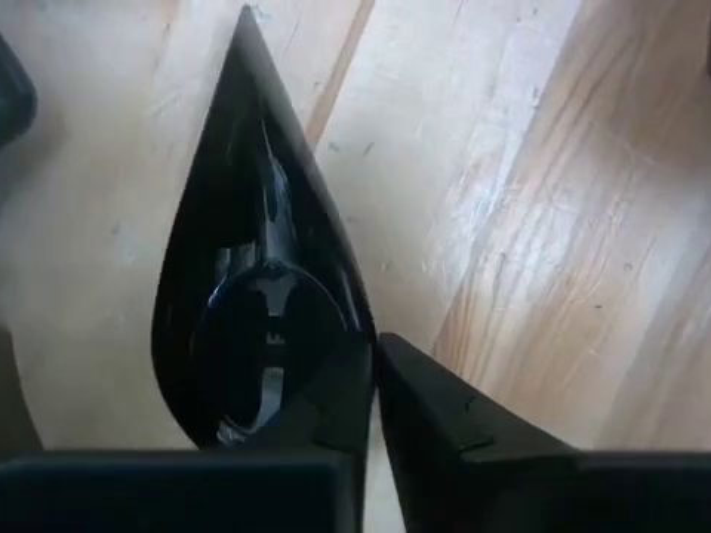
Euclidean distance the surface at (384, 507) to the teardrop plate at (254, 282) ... 6.3 cm
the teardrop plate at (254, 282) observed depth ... 10.3 cm
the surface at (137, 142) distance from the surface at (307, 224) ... 4.7 cm
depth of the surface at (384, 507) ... 11.6 cm
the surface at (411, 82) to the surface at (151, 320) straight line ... 8.3 cm
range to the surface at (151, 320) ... 11.4 cm
